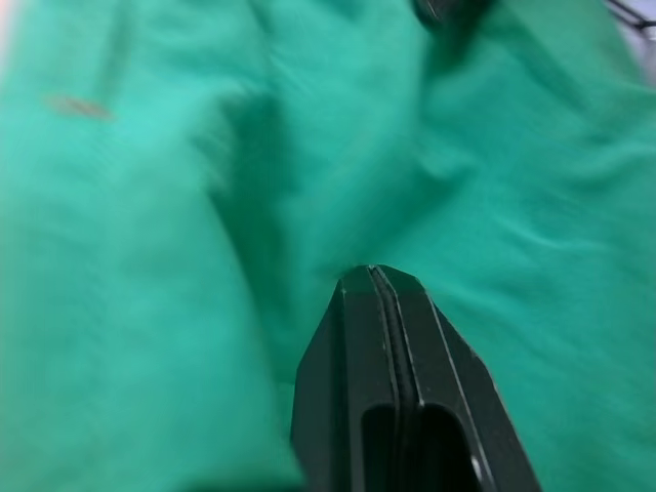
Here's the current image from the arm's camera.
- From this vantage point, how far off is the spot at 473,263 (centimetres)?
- I'd estimate 10.1 cm.
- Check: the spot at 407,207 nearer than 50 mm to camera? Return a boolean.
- False
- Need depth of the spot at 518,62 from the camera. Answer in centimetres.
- The camera is 12.0 cm from the spot at 518,62.
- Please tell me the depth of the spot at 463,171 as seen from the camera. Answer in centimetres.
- The camera is 11.1 cm from the spot at 463,171.
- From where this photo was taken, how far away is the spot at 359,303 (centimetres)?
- Looks like 7.2 cm.
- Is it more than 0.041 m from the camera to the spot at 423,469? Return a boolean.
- True
